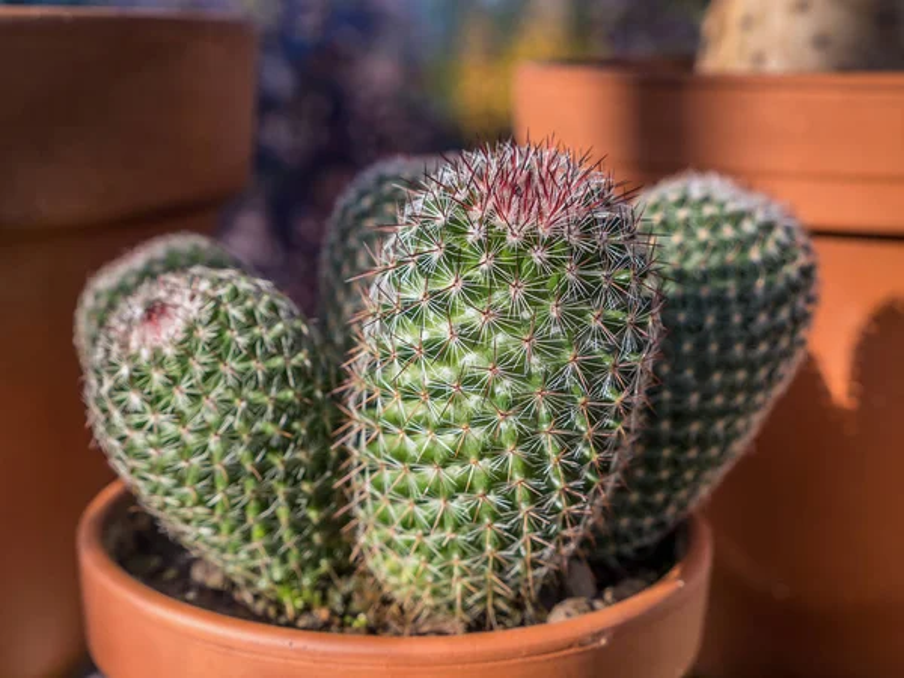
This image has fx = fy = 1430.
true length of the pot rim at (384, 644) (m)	0.12
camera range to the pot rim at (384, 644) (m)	0.27
